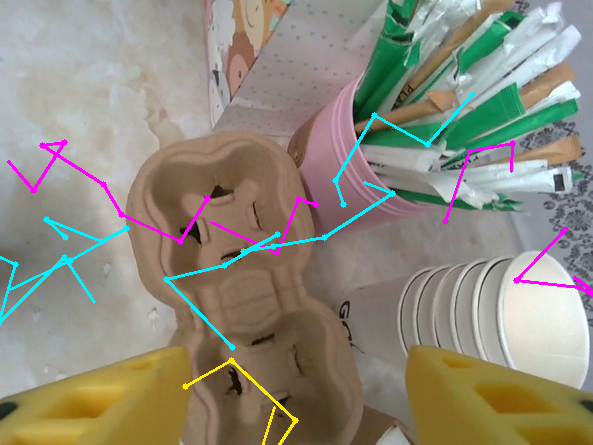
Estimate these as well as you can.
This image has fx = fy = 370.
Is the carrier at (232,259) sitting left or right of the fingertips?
left
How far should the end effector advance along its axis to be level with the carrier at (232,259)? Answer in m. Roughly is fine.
0.15
